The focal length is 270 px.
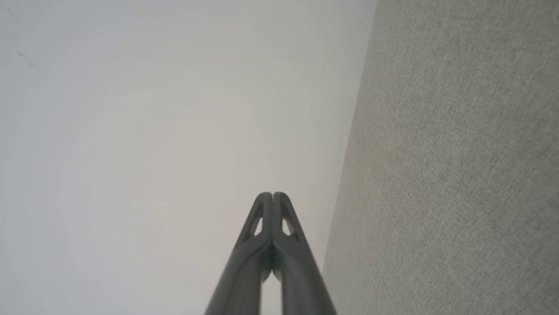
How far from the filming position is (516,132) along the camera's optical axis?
141mm

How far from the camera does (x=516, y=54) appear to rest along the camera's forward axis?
14.2cm

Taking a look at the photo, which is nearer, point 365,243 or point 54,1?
point 365,243

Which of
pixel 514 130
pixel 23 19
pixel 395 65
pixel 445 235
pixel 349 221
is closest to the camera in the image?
pixel 514 130

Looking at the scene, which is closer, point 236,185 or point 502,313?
point 502,313

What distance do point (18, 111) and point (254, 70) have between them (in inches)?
18.00

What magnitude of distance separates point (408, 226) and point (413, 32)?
0.17 m

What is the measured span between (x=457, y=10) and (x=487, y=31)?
0.117 feet

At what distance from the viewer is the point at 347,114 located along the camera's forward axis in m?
0.60

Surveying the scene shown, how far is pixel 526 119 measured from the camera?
136 mm

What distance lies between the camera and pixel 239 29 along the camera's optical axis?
0.52 m

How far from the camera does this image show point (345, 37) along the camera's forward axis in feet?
1.83

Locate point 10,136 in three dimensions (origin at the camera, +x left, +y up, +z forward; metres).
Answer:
(0.529, 0.043, 0.501)

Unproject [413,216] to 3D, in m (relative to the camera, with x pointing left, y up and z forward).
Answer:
(-0.111, -0.049, 0.224)

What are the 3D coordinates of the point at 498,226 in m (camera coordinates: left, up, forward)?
(-0.122, -0.038, 0.148)

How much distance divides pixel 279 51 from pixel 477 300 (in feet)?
1.62

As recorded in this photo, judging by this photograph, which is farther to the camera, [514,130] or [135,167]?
[135,167]

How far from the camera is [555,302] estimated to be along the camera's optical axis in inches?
4.63

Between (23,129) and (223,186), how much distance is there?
1.328 feet

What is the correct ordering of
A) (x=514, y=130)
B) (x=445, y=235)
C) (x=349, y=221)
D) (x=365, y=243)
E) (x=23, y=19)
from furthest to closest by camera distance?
(x=23, y=19), (x=349, y=221), (x=365, y=243), (x=445, y=235), (x=514, y=130)

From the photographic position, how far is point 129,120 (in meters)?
0.52

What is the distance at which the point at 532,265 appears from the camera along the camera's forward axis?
12.9cm

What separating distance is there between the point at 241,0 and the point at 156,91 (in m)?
0.23
